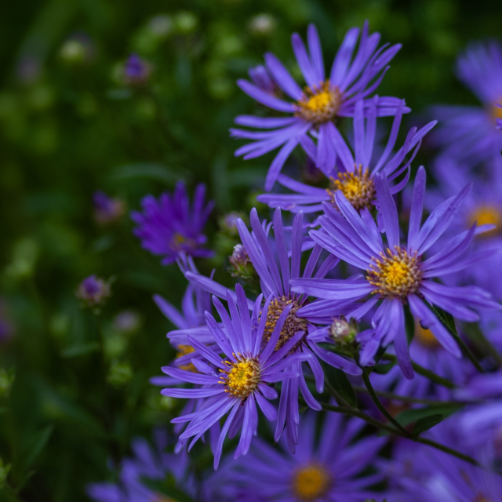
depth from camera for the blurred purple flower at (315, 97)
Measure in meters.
About 0.205 m
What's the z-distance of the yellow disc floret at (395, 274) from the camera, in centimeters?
About 16.5 cm
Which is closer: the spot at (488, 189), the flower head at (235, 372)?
The flower head at (235, 372)
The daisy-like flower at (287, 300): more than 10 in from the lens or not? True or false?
False
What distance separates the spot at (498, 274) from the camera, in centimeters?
About 21.4 cm
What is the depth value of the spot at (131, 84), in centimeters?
About 24.6 cm
